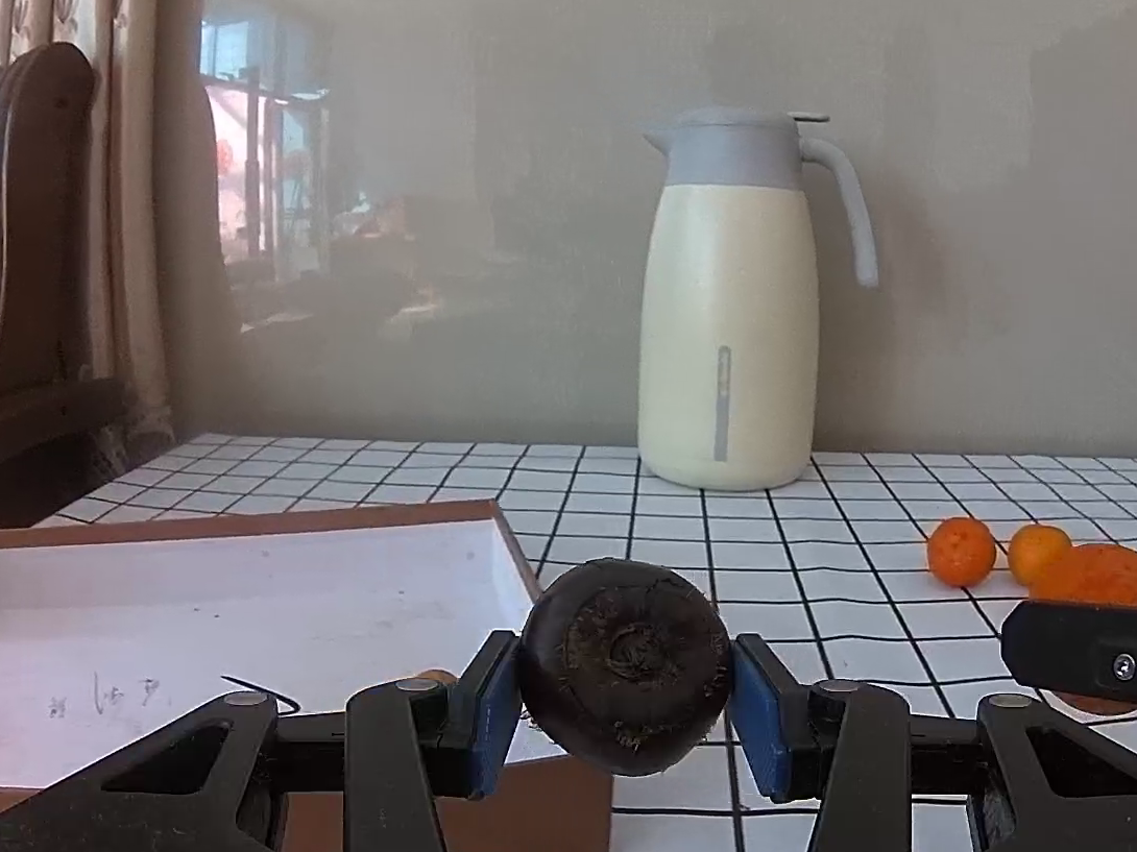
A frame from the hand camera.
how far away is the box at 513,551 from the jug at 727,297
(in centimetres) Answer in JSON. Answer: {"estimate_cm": 25.6}
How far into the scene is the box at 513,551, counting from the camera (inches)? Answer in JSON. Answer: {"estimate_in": 13.4}
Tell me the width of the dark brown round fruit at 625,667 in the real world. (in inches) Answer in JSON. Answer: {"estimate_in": 1.5}
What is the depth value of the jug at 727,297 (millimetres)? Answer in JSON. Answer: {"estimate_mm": 512}
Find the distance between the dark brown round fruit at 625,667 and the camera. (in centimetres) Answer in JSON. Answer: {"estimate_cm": 13.4}
